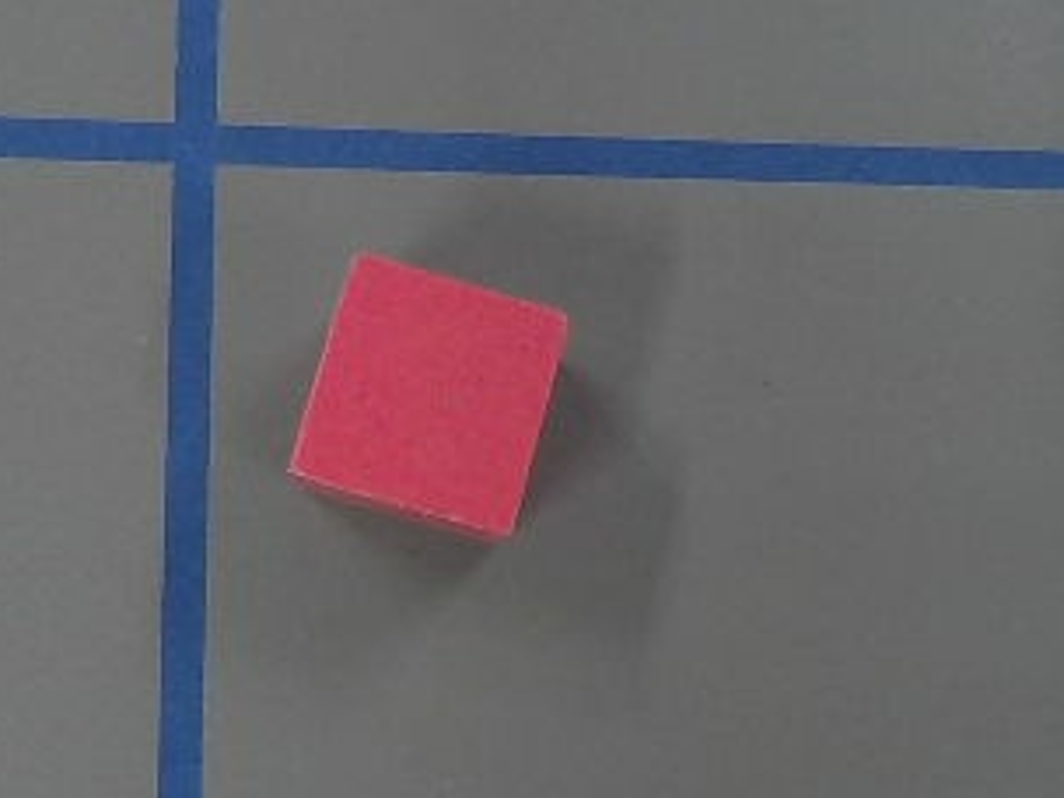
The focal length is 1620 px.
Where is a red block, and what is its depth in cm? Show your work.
Location: (428, 404)
Edge pixels: (397, 513), (463, 281)
Apparent size = √((463 - 397)² + (513 - 281)²) = 241 px
Physical size ≈ 5.2 cm
Distance from the camera = focal length × physical size / apparent size = 1620 × 5.2 / 241 = 35.0 cm
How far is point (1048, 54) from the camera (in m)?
0.427
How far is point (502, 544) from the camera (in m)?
0.400
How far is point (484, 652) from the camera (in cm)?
39.8
